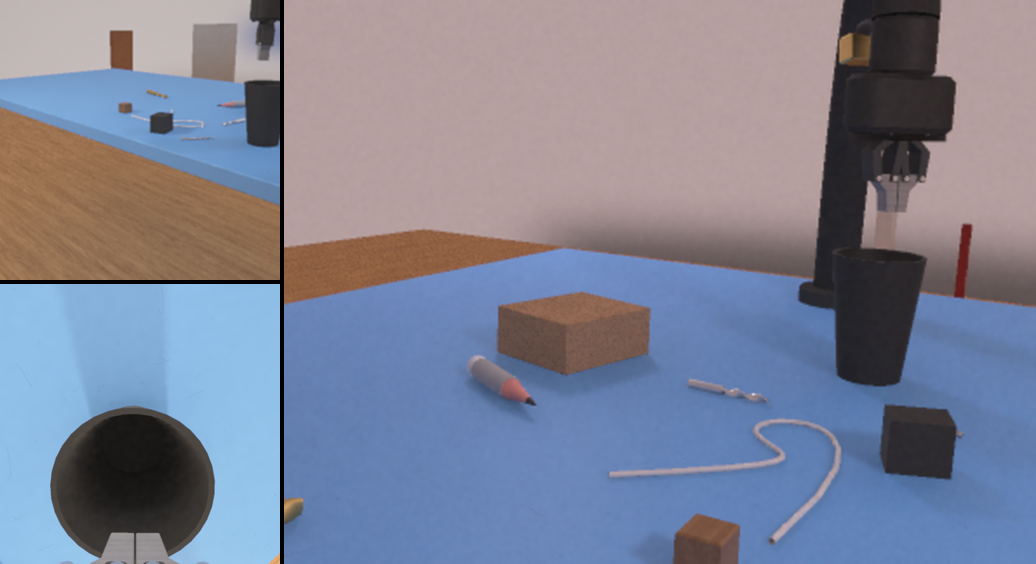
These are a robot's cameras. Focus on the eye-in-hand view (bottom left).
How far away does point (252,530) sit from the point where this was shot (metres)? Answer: It's about 0.294m away.
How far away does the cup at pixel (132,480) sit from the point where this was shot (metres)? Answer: It's about 0.266m away.
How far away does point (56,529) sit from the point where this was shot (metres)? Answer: It's about 0.291m away.
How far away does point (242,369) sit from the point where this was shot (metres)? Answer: It's about 0.272m away.
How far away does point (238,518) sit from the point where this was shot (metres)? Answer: It's about 0.292m away.
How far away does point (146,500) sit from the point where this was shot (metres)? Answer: It's about 0.233m away.
